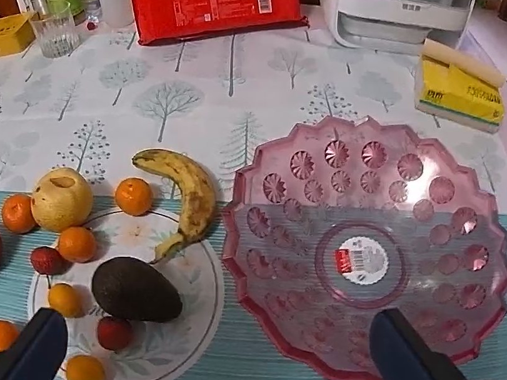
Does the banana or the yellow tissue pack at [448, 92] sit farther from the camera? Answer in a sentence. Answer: My answer is the yellow tissue pack.
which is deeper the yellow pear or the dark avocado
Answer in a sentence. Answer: The yellow pear is further.
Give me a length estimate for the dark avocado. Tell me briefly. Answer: close to 8 centimeters
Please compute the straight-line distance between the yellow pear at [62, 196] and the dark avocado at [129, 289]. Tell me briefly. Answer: About 12 centimeters apart.
